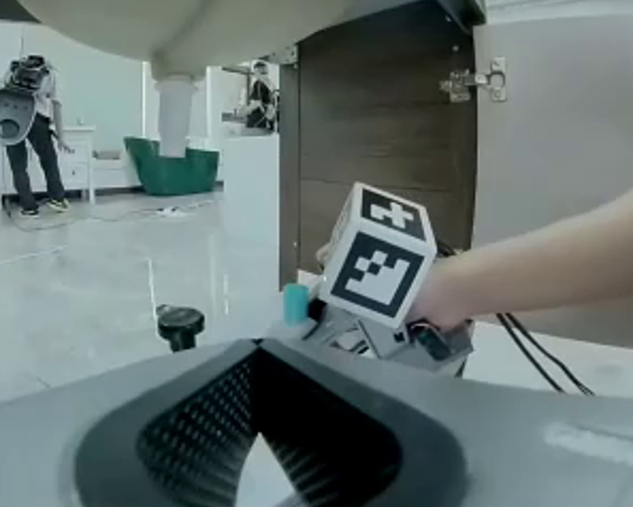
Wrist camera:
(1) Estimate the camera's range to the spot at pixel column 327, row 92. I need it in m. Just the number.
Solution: 0.63
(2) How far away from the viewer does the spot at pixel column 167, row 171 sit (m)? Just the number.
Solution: 3.18
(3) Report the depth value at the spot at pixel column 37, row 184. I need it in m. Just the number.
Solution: 2.34
